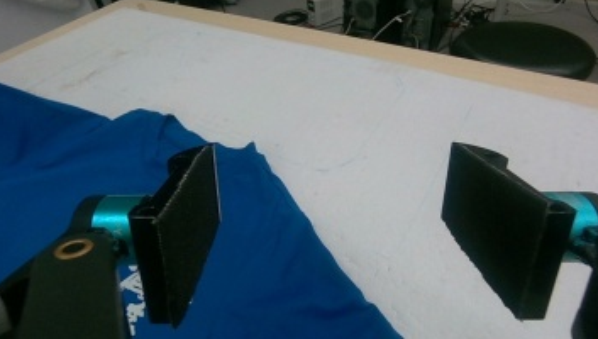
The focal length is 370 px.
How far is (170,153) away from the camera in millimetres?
368

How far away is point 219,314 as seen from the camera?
0.24 metres

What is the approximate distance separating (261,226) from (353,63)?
26.6cm

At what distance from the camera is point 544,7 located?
1.95m

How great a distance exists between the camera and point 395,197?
0.988ft

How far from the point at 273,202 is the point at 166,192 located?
0.726 ft

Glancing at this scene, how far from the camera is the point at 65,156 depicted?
0.36 metres

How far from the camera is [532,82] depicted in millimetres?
394

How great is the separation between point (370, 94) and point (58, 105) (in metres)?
0.34

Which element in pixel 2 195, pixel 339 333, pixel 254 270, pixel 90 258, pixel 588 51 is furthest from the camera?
pixel 588 51

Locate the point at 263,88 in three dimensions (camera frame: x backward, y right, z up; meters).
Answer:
(-0.440, -0.043, 0.096)

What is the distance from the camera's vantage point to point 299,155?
34.9 cm

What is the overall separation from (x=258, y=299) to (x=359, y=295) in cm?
6.7

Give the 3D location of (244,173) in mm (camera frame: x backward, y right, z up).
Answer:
(-325, -48, -4)

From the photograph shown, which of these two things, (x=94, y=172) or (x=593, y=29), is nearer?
(x=94, y=172)

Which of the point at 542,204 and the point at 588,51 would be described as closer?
the point at 542,204

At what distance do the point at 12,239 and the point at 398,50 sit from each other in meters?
0.46

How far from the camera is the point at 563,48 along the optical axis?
859 mm

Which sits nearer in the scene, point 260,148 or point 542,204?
point 542,204

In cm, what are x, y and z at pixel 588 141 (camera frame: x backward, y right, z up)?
(-32.3, 25.3, 2.4)

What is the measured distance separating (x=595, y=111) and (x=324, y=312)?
32.5cm

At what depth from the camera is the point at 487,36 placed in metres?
0.93

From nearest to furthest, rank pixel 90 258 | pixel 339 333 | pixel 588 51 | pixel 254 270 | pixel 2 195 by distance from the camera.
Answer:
pixel 90 258
pixel 339 333
pixel 254 270
pixel 2 195
pixel 588 51
